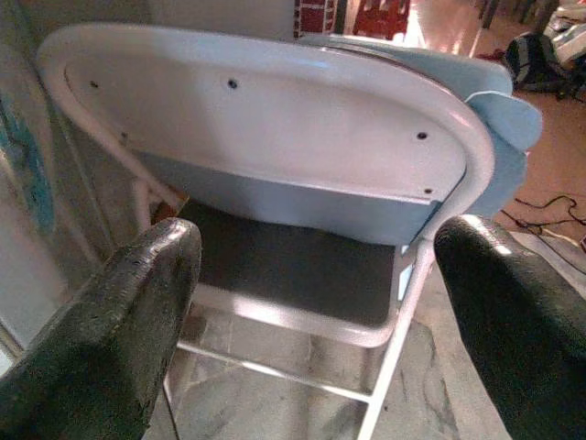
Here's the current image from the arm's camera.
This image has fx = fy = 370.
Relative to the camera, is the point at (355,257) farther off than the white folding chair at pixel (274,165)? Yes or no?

yes

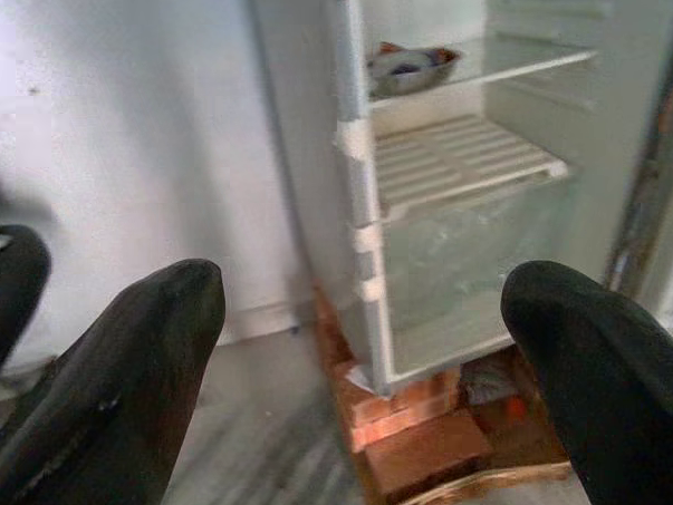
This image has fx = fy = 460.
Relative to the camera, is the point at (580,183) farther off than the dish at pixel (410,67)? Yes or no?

yes

